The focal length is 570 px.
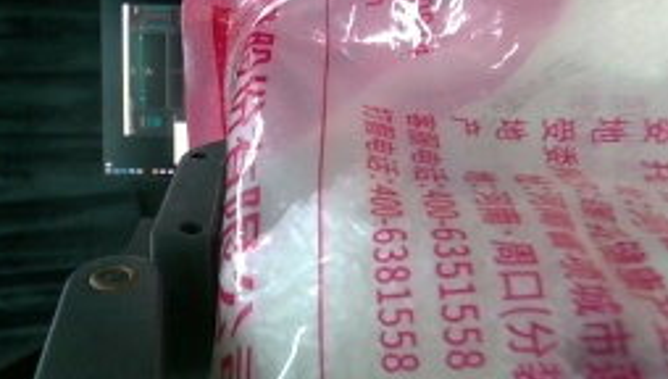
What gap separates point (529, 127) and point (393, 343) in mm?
51

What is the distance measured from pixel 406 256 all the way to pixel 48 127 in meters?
2.49

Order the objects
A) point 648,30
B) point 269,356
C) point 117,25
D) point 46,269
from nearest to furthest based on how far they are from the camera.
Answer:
1. point 269,356
2. point 648,30
3. point 117,25
4. point 46,269

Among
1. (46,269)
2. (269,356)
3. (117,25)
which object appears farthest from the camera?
(46,269)

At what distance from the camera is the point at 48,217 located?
2.31 metres

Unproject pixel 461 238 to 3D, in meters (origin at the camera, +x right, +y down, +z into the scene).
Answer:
(0.017, 0.007, 0.079)

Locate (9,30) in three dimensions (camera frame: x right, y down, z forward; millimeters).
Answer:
(-1315, -647, 2173)

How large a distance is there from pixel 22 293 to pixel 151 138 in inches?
40.07

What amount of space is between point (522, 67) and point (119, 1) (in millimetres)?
2078

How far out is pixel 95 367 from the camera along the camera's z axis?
0.189 feet

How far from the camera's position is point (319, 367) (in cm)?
6.9

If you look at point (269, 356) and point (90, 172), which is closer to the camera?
point (269, 356)

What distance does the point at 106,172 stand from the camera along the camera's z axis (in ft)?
6.60

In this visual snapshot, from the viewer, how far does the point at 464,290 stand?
2.90 inches

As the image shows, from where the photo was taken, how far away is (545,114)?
0.10 metres

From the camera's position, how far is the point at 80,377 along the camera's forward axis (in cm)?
5.6

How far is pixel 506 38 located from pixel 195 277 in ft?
0.22

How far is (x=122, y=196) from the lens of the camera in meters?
2.32

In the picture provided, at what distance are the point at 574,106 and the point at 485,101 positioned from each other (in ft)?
0.05

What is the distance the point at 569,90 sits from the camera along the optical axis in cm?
10.4

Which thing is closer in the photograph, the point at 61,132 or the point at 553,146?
the point at 553,146

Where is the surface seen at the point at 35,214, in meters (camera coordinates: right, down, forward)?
(-1.270, 0.107, 2.300)

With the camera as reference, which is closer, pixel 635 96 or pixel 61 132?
pixel 635 96
